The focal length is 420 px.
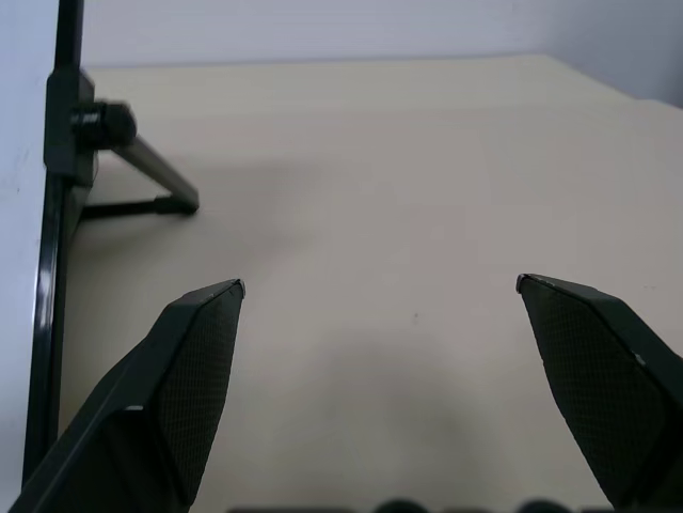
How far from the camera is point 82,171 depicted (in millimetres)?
130

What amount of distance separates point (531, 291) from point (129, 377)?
0.278ft

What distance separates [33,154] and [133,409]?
119 mm

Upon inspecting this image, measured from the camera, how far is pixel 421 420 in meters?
0.134

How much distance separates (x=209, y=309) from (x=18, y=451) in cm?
8.0

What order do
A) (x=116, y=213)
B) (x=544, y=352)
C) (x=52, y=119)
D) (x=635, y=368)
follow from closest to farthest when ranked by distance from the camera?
(x=635, y=368) < (x=544, y=352) < (x=52, y=119) < (x=116, y=213)

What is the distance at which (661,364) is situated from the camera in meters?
0.063

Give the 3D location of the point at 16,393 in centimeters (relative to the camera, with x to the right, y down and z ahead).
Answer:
(-8.9, 3.8, 11.5)

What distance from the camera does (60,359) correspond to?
11.9 centimetres

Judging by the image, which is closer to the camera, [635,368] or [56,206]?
[635,368]

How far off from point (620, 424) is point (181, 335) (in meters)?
0.073

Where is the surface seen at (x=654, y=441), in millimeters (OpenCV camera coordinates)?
(47, 27, 61)

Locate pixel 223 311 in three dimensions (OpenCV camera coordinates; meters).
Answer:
(-0.024, 0.012, 0.089)

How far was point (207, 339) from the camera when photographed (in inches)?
3.08

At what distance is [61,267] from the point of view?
12.2 cm

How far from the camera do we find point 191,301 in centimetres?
7.9

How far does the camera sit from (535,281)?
0.317 feet

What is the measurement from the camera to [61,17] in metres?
0.137

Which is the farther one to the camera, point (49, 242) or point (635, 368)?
point (49, 242)

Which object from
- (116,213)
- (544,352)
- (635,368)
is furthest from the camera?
(116,213)

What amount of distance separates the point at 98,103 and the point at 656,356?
154 millimetres

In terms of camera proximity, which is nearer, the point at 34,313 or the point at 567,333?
the point at 567,333

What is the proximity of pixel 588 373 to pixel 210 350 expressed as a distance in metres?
0.070
